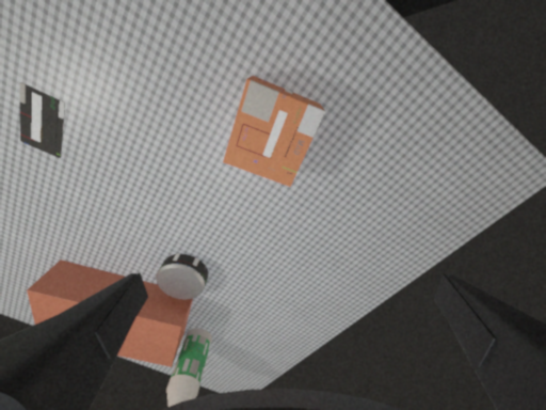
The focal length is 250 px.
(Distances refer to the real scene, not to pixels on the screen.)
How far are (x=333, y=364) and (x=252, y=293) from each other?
5.354ft

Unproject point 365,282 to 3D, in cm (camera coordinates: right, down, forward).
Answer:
(16.9, 14.2, 46.7)

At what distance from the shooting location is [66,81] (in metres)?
0.317

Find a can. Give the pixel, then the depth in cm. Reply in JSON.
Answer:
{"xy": [182, 276], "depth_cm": 43.0}

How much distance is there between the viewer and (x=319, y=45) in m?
0.286

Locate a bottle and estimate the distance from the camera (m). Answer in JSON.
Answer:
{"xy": [189, 366], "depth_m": 0.491}

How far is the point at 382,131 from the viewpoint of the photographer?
0.330 metres

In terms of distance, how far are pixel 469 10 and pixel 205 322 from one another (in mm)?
1136

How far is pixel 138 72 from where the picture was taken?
0.308 meters

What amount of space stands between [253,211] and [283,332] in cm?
31.2

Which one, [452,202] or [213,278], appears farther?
[213,278]

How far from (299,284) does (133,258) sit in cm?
30.7

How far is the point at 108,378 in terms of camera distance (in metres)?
1.998

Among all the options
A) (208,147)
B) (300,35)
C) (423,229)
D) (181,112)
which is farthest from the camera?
(423,229)

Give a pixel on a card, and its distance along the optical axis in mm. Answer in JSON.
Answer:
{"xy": [41, 120], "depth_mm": 342}

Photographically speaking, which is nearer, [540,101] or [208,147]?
[208,147]

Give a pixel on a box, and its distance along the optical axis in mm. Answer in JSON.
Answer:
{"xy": [272, 130], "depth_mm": 284}

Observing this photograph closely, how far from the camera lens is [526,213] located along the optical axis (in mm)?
1099

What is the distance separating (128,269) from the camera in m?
0.478

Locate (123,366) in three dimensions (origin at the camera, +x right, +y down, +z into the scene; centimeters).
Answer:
(-111.6, 120.4, 189.8)

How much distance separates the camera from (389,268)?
44.8cm
